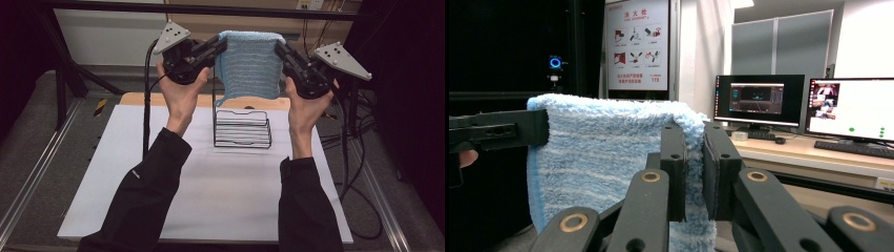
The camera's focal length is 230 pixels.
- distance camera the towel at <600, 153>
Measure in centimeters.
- 15.4 centimetres.
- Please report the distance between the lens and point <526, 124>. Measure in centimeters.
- 15.2 centimetres.
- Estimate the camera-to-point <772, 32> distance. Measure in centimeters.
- 171.7 centimetres.
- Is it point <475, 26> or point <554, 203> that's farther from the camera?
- Point <475, 26>.
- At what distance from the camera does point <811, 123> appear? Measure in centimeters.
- 144.9 centimetres.
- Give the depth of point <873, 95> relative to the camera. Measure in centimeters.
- 124.8 centimetres.
